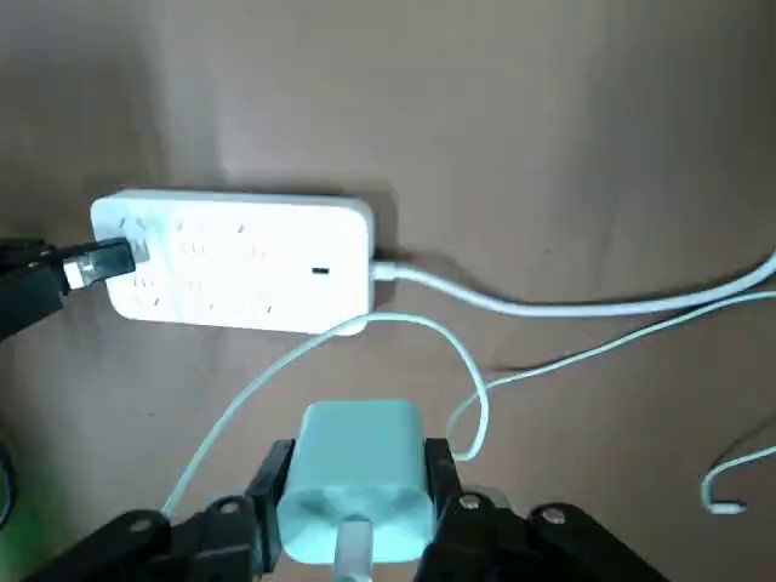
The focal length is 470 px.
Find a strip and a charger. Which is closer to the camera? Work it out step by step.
Strip: pixel (237, 258), depth ≈ 30.2 cm
Charger: pixel (358, 461), depth ≈ 12.9 cm
Depths: 12.9 < 30.2
Closer to the camera: charger
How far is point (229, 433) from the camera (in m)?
0.400
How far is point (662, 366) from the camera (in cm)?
33.4
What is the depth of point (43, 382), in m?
0.399
